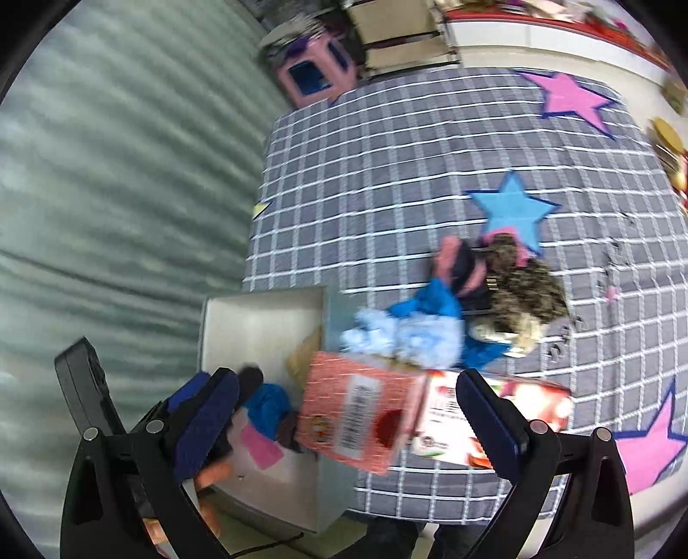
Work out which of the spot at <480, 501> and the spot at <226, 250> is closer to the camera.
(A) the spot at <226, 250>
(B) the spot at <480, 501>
B
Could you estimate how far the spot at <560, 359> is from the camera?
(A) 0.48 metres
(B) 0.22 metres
B
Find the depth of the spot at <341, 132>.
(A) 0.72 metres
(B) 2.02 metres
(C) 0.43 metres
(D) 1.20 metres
C
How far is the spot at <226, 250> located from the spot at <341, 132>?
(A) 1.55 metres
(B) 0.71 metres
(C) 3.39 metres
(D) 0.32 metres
B
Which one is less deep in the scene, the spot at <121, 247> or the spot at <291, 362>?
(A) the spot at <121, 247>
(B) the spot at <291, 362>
B
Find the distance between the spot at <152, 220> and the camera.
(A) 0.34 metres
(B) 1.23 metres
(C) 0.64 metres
C
